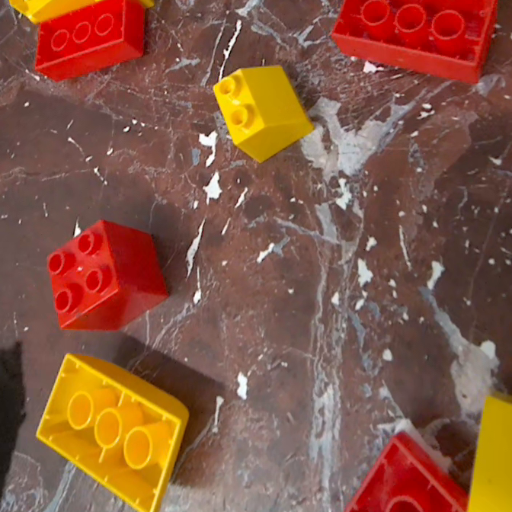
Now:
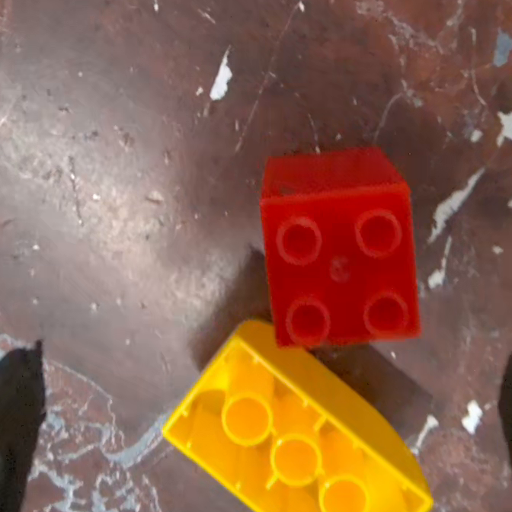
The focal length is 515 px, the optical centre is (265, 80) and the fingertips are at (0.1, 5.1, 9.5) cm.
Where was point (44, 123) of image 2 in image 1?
[3, 298]
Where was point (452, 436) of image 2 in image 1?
[234, 406]
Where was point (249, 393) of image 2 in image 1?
[80, 391]
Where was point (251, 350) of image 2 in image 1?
[75, 360]
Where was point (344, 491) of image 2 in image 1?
[137, 440]
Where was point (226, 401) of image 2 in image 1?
[69, 400]
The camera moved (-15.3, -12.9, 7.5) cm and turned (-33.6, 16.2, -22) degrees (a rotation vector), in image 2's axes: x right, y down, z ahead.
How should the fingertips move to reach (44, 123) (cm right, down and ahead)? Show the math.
Match in image 1: (3, 298)
Lens distortion: small, but non-square pixels can throw off triangulation
Depth ≈ 14.9 cm
Right of the camera = (x - centre x) · depth / focal length = (44 - 265) · 14.9 / 515 = -6.4 cm
Down from the camera = (y - centre y) · depth / focal length = (123 - 80) · 14.9 / 515 = 1.2 cm
From the fingertips = (right, down, depth) - fingertips = (-6.4, 1.2, 14.9) - (0.1, 5.1, 9.5) = (-6.5, -3.9, 5.4) cm
Between the fingers? no
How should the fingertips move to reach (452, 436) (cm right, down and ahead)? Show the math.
Match in image 1: (234, 406)
Lens distortion: small
Corrected for the turn = (234, 406) rotated by (33.6, -16.2, 22) degrees = (39, 25)
Parallax in x = 39 - 452 = -413 px
Pixels from centre = 39 - 265 = -226 px
Depth = (focal length · move right - pixels from centre · move ahead) / parallax = (515 · (-15.3) - (-226) · 7.5) / (-413) = (-7879.5 - (-1695)) / (-413) = -6184.5 / (-413) = 15.0 cm
Right of the camera ≈ 5.5 cm
Down from the camera ≈ 9.7 cm
From the fingertips = (right, down, depth) - fingertips = (5.5, 9.7, 15.0) - (0.1, 5.1, 9.5) = (5.4, 4.6, 5.5) cm
Between the fingers? no
